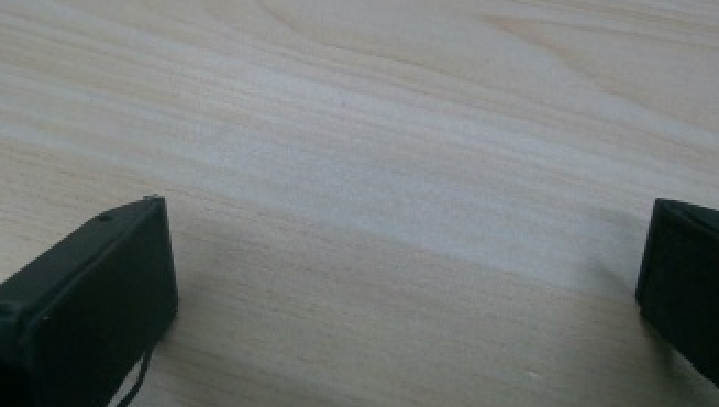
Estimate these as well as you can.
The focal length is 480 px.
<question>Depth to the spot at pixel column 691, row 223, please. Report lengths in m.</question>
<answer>0.073</answer>
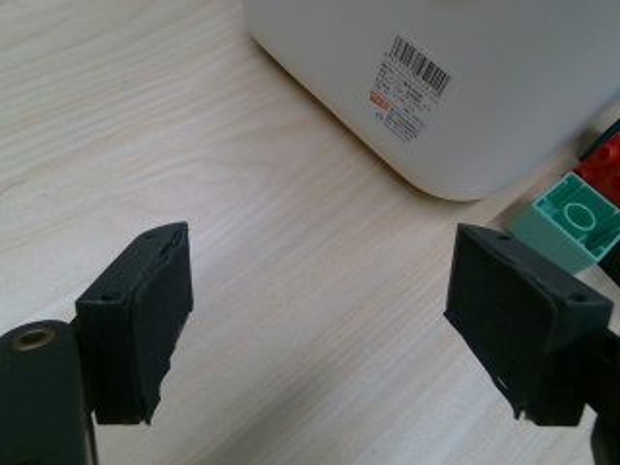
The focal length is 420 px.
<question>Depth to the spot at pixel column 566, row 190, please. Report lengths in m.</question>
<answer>0.187</answer>
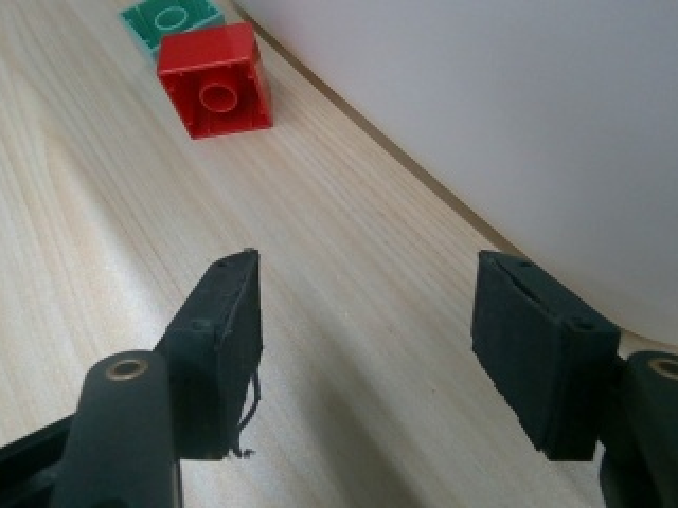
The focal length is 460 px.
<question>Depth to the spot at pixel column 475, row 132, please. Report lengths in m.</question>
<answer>0.114</answer>
